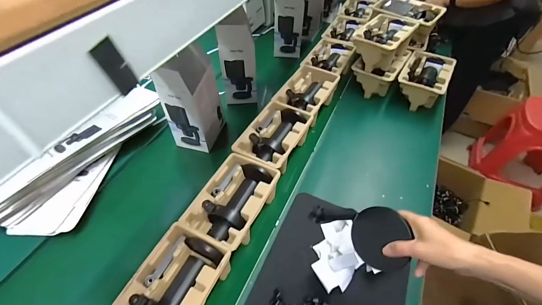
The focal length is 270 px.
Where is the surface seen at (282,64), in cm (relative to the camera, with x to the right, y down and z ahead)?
(5.3, -41.4, 126.5)

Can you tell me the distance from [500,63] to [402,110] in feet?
6.024

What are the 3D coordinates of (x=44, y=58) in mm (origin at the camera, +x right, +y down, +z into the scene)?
(-94, -39, 111)

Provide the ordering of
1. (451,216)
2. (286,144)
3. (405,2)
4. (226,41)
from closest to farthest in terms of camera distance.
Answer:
(286,144)
(226,41)
(405,2)
(451,216)

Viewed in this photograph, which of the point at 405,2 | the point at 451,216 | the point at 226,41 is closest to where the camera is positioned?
the point at 226,41

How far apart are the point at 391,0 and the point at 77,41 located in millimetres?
1211

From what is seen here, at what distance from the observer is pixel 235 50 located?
33.34 inches

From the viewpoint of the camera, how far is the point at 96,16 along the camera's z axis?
0.407 ft

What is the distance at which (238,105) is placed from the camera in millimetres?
1016

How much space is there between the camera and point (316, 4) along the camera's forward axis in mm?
1197

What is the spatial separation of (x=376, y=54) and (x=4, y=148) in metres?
0.920

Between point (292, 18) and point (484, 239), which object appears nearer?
point (484, 239)

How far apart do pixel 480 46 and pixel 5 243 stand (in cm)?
179.1

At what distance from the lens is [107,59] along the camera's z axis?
0.442ft

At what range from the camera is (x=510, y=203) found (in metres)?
1.226

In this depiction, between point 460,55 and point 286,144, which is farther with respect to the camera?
point 460,55

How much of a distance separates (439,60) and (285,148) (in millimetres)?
672

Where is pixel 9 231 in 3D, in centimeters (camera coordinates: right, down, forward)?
(-66.1, 19.8, 68.0)

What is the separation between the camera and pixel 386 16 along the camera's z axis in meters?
0.979

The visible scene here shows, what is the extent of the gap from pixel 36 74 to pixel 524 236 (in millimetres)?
1227

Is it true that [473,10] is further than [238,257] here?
Yes

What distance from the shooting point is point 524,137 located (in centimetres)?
130.5

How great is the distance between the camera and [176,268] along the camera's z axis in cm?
55.1
